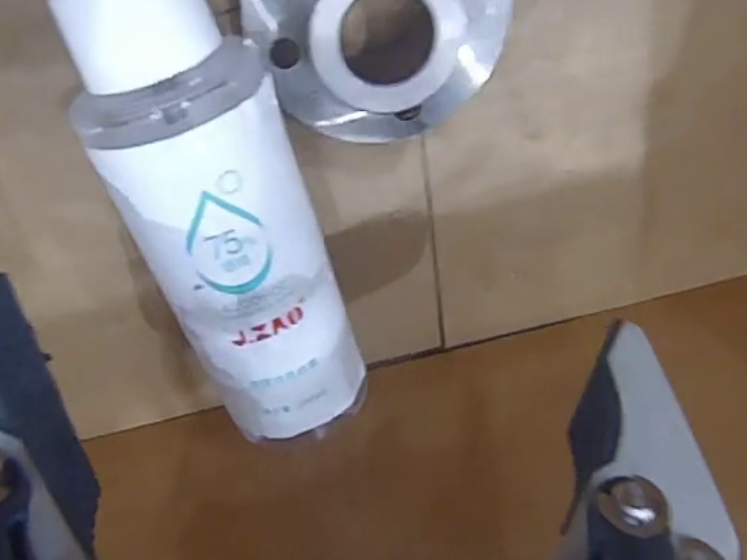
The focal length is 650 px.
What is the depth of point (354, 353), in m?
0.17
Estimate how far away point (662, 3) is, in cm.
14.5
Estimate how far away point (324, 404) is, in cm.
16.6
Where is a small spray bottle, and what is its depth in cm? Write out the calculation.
Position in the image: (179, 124)
Endpoints: (87, 154), (265, 69)
Size in pixels = sqrt((265 - 87)^2 + (154 - 69)^2) = 197 px
Actual size: about 3.8 cm
Distance = focal length * actual size / size in pixels = 650 * 3.8 / 197 = 12.5 cm
